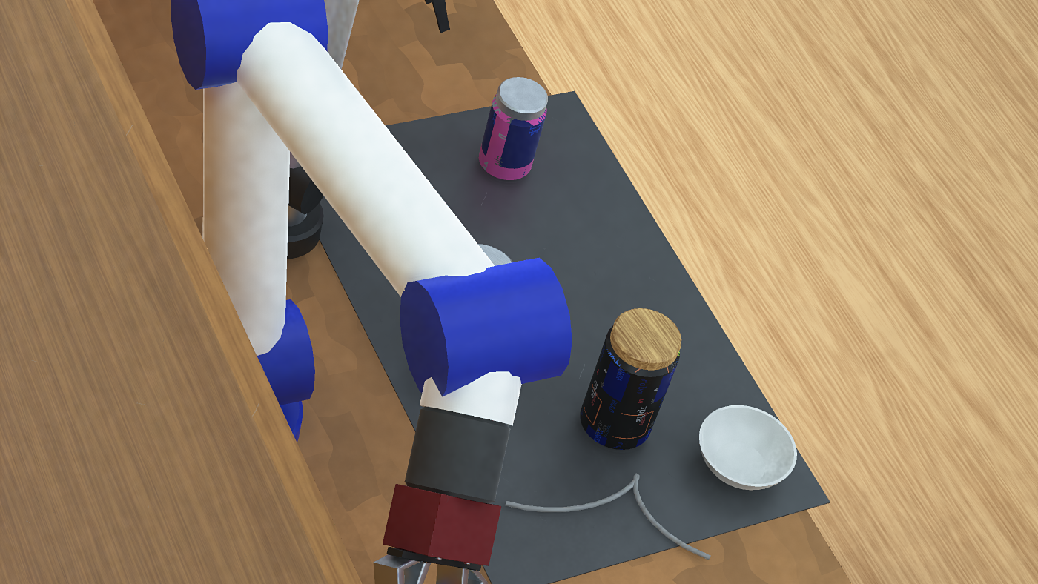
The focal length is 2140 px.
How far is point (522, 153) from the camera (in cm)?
233.9
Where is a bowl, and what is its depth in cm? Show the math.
Location: (746, 447)
Edge pixels: (700, 447), (795, 447)
Apparent size = 795 - 700 = 95 px
Physical size: about 9.7 cm
Distance = focal length * physical size / apparent size = 2140 * 9.7 / 95 = 218.5 cm
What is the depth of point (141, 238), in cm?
154.7
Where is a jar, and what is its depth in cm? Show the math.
Location: (631, 379)
Edge pixels: (596, 367), (666, 391)
Apparent size = sqrt((666 - 596)^2 + (391 - 367)^2) = 74 px
Physical size: about 7.2 cm
Distance = focal length * physical size / apparent size = 2140 * 7.2 / 74 = 208.2 cm
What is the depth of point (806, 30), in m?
4.082
